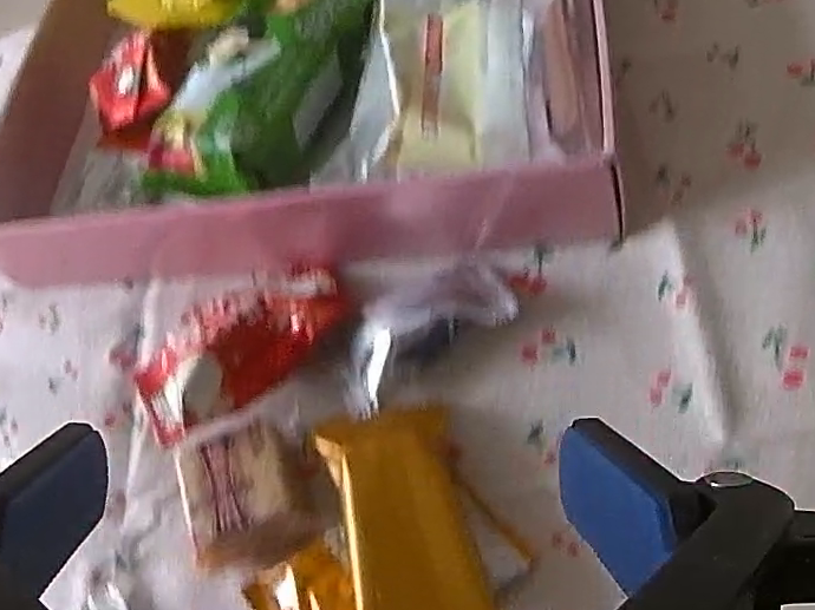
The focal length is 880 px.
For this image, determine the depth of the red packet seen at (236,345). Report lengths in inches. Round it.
Roughly 11 in from the viewpoint.

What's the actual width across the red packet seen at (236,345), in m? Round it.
Around 0.03 m across.

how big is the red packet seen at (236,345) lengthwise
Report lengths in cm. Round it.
My estimate is 8 cm.

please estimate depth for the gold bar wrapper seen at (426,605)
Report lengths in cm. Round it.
About 21 cm from the camera.

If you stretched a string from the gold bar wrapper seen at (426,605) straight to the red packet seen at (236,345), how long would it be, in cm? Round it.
~11 cm

